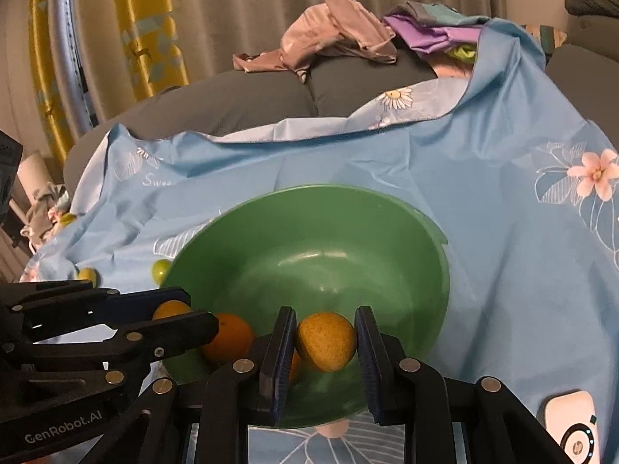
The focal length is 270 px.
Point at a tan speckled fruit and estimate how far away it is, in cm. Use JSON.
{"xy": [325, 339], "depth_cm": 10.4}
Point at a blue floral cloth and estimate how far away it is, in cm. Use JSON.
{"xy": [531, 217], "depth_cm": 30.3}
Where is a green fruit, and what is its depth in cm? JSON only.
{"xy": [158, 269], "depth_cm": 28.0}
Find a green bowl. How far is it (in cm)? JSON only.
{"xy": [315, 247], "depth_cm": 27.6}
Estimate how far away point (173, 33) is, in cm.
67.5
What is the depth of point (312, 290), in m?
0.26
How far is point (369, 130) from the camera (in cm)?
49.4
